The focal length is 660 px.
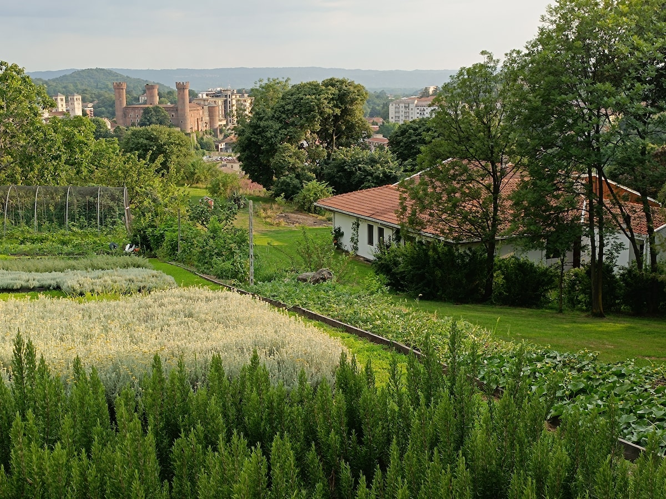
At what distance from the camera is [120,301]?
11562 millimetres

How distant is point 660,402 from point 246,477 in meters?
4.72

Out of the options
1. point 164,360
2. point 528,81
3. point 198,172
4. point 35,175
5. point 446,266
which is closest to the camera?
point 164,360

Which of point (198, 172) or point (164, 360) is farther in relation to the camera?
point (198, 172)

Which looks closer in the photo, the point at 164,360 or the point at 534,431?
the point at 534,431

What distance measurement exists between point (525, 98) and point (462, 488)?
13801 millimetres

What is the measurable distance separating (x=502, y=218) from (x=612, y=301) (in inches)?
153

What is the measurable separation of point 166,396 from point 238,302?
19.5ft

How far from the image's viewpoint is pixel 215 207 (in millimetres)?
19844

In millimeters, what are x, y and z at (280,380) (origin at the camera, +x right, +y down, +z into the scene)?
(-479, 1192, 5988)

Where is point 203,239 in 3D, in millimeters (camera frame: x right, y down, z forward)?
(-3523, -280, 17922)

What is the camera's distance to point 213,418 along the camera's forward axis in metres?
4.97

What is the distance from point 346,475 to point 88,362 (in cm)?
418

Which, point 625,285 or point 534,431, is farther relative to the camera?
point 625,285

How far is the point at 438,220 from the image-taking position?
19.1 m

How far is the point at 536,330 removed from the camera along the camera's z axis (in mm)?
14008

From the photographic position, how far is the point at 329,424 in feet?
16.3

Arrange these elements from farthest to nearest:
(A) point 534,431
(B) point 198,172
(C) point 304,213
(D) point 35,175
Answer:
(B) point 198,172 → (C) point 304,213 → (D) point 35,175 → (A) point 534,431

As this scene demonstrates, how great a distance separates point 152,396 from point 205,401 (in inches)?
17.7

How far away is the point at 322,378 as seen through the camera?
5.32m

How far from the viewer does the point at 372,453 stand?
16.1ft

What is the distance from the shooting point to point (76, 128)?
106 feet

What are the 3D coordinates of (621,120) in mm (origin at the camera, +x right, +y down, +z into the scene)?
(6622, -2971, 15047)
